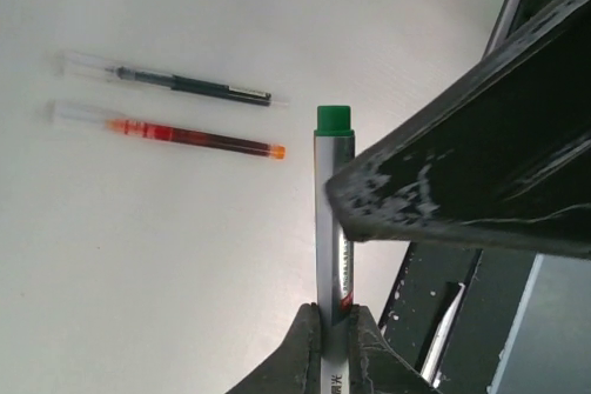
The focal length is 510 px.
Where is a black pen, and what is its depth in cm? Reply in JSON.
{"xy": [85, 65], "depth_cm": 30.9}
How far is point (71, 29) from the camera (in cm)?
30.5
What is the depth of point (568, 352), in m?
0.48
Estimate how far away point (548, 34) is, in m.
0.10
